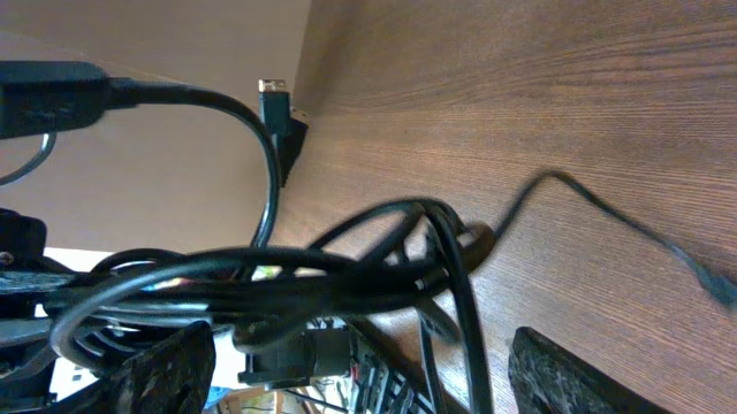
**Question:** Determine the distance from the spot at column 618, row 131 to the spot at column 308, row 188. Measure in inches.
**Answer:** Approximately 23.5 inches

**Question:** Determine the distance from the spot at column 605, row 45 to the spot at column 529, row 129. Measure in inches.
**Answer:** Approximately 3.5 inches

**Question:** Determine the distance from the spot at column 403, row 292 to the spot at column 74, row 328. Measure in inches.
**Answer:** Approximately 4.3 inches

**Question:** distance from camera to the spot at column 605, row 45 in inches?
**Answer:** Approximately 11.9 inches

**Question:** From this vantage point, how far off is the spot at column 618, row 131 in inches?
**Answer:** Approximately 11.2 inches

